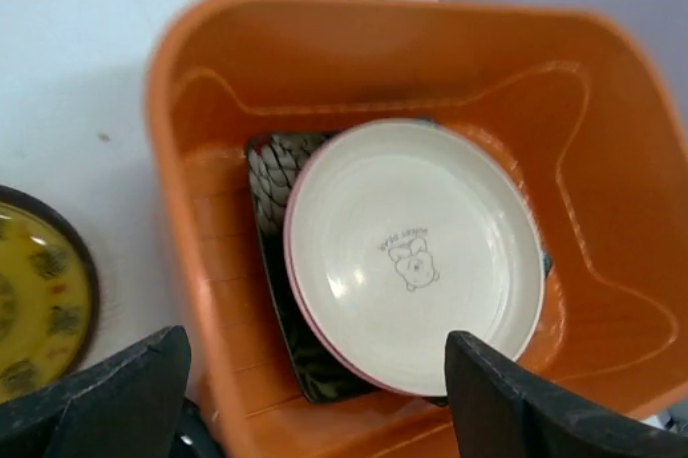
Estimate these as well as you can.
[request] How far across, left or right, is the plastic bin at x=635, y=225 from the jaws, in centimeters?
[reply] right: 25.2 cm
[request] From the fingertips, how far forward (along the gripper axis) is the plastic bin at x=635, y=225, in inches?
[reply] 8.9 in
